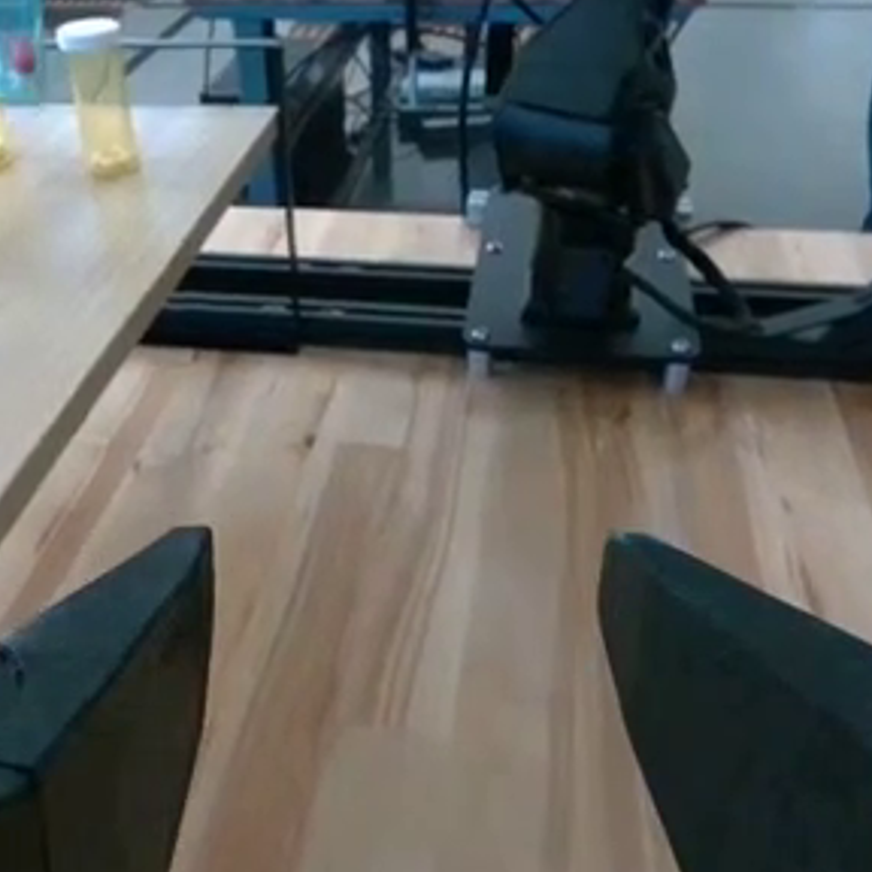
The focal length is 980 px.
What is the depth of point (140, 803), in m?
0.077
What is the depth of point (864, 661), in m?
0.075
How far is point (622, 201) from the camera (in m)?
0.497
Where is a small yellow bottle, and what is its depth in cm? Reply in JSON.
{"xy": [92, 37], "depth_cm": 41.9}
